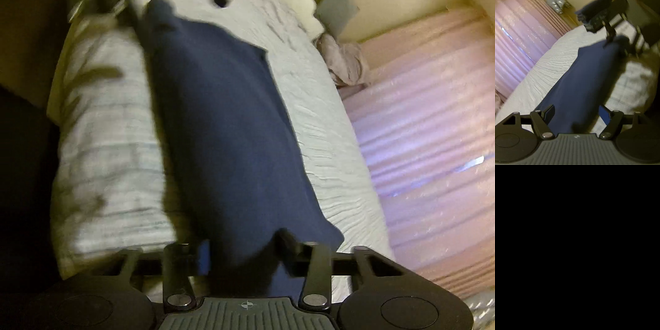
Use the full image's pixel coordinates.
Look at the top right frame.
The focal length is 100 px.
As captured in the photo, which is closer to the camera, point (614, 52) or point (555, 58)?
point (614, 52)

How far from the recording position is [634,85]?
178 millimetres

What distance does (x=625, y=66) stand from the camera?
21.9 cm

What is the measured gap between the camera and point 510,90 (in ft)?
6.059

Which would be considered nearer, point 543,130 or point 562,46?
point 543,130

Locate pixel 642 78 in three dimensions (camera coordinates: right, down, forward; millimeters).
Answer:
(139, -8, 178)

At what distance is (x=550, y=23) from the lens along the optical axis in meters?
1.936

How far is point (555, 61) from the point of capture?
30.11 inches

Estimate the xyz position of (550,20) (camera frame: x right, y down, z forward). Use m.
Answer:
(-0.628, -1.419, 1.913)

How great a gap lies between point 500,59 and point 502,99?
2.984 feet

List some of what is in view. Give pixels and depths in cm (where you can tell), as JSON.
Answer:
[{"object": "navy blue cloth", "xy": [581, 82]}, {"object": "pale ribbed bedspread", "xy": [554, 71], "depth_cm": 60.1}]

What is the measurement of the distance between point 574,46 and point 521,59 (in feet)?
5.466

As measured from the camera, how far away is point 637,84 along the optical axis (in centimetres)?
17.6

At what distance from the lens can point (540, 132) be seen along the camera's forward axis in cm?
6.2

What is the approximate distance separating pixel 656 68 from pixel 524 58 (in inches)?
86.64

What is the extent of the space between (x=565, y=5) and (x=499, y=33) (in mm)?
1612

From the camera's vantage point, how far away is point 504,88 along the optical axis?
1770 millimetres

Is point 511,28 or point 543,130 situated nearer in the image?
point 543,130
